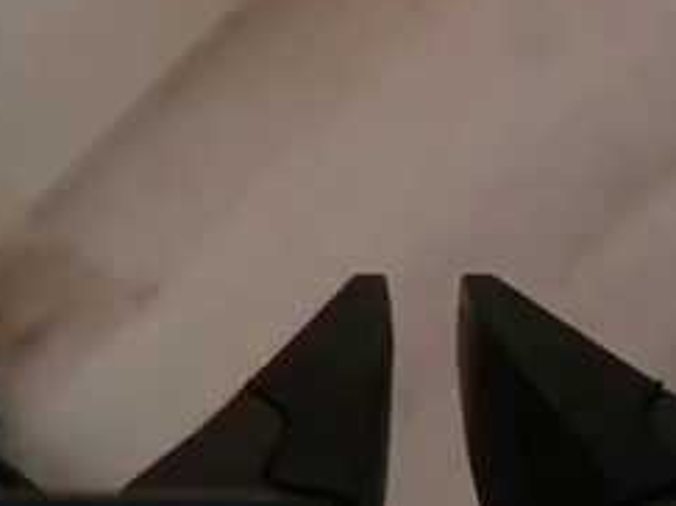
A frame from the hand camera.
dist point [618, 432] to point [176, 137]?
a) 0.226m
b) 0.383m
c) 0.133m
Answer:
a)
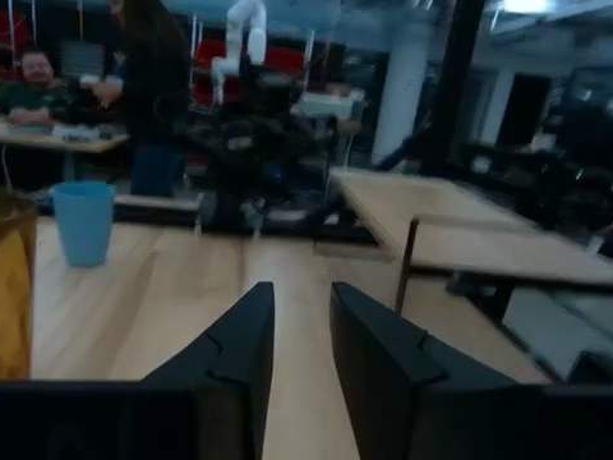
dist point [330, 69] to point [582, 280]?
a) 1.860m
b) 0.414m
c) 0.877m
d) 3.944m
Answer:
d)
